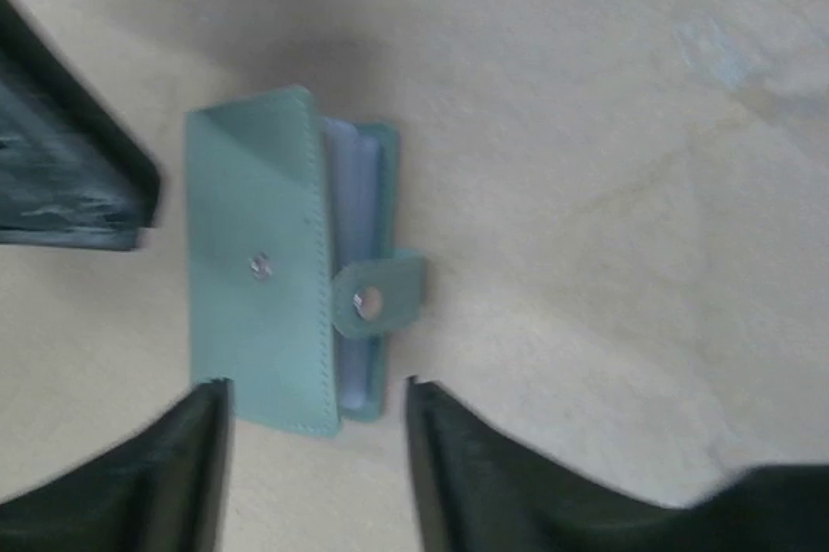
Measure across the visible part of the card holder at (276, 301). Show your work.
Real span ~ 10.6 cm
Edge pixels: (300, 88), (310, 432)
Apparent span = sqrt((310 - 300)**2 + (432 - 88)**2) = 344 px
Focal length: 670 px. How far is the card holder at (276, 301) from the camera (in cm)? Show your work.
Depth = focal length * real span / apparent span = 670 * 10.6 / 344 = 20.6 cm
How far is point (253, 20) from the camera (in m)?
0.249
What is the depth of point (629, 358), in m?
0.200
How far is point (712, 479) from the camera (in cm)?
19.2
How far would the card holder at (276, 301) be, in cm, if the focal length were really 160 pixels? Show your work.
Depth = focal length * real span / apparent span = 160 * 10.6 / 344 = 4.9 cm
